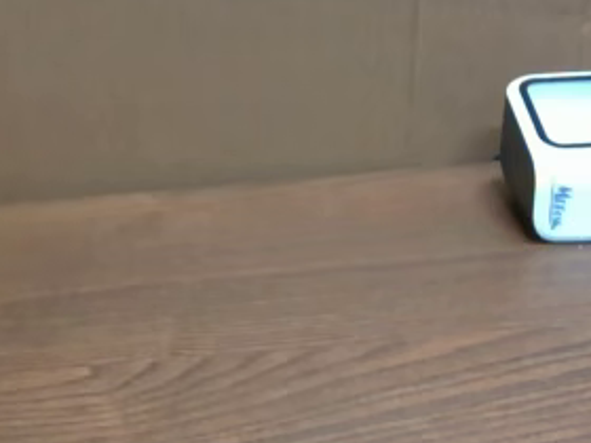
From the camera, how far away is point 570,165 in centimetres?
49.3

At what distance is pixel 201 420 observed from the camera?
352mm

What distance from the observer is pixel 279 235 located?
0.538 metres

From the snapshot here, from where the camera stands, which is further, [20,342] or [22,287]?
[22,287]

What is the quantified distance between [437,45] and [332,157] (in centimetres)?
13.0

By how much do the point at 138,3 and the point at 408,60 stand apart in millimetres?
235

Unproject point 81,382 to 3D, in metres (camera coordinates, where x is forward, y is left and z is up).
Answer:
(0.381, 0.124, -0.093)

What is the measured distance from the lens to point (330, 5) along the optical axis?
58.7 centimetres

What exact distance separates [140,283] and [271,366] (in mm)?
134

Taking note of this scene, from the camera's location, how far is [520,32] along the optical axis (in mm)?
615

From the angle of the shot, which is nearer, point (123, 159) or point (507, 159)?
point (507, 159)

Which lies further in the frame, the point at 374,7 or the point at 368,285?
the point at 374,7

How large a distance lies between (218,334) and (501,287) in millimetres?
187

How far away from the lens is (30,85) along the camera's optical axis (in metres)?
0.585

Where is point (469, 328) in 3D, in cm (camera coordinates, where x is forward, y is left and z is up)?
(42.2, -10.3, -6.5)

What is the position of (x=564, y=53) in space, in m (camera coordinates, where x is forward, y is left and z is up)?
(0.626, -0.229, 0.144)

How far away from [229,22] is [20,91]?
0.630 ft

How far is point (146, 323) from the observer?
0.434 meters

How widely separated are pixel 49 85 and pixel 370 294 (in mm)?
338

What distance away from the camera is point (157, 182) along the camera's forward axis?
0.634 m

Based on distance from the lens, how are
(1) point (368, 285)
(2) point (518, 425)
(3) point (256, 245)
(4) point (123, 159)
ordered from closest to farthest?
(2) point (518, 425) < (1) point (368, 285) < (3) point (256, 245) < (4) point (123, 159)

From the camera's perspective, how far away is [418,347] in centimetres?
40.6

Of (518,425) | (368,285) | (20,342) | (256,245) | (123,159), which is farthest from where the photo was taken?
(123,159)
